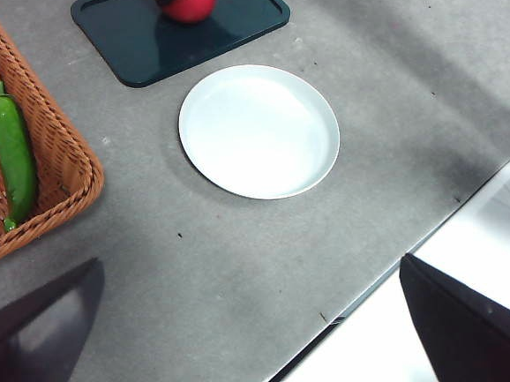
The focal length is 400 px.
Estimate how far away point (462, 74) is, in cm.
57.9
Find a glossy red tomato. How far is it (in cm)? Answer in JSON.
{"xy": [192, 4], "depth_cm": 50.4}
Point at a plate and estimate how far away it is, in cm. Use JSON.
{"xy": [259, 131], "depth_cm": 47.2}
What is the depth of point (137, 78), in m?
0.479
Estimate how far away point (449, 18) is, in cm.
64.0
